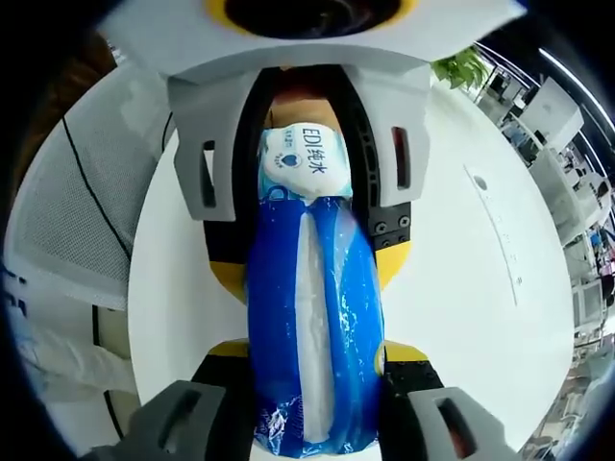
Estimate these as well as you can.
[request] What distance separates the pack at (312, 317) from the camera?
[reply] 7.3 centimeters.
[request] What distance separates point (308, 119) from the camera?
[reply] 23.1 centimeters.
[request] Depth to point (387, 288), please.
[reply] 20.0 centimeters.
